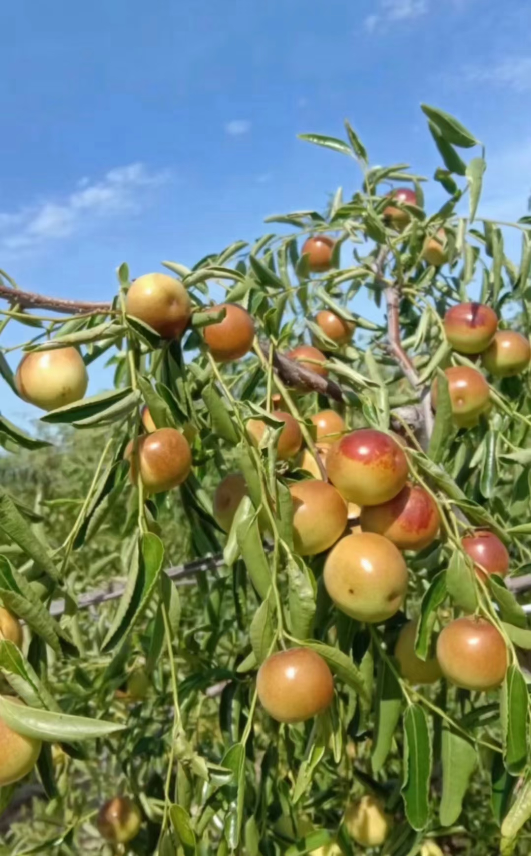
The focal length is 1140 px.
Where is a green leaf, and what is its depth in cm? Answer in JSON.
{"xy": [416, 766], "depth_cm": 44.6}
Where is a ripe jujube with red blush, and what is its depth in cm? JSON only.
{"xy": [365, 577], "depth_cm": 42.6}
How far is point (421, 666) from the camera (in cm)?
48.2
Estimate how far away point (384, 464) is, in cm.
43.2
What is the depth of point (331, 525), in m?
0.44
